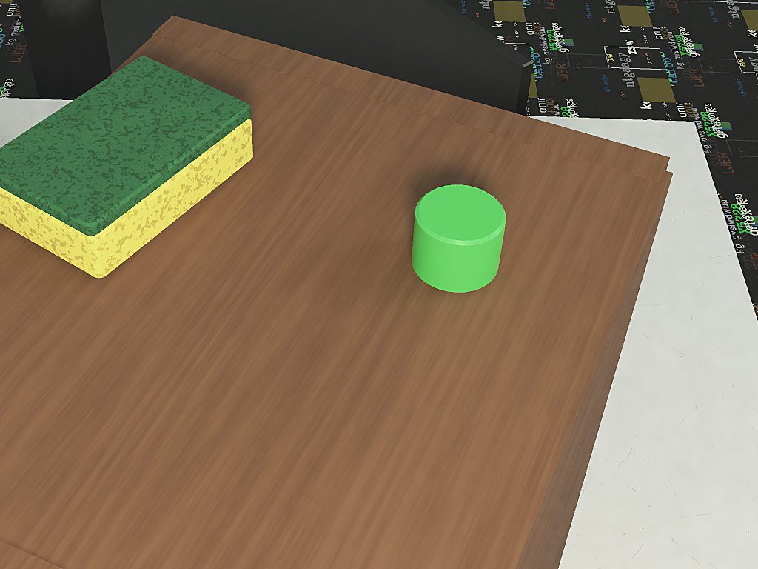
Tell me how far into the scene the spot at (271, 433) sits, measured from the camera. I need it in inches.
13.7in or so.
Any idea how far the spot at (525, 84) is from the sponge at (121, 164)? I need it in inches.
Best guess: 10.0in.
From where this photo was taken, how far away is the sponge at (121, 164)? I need it in inches.
The depth is 15.6in.
Determine whether the cylinder at (457, 238) is located at a distance greater than 20in from the camera.
no
distance the cylinder at (457, 238) and the spot at (180, 285)
I need it in inches.
Just about 3.9in.
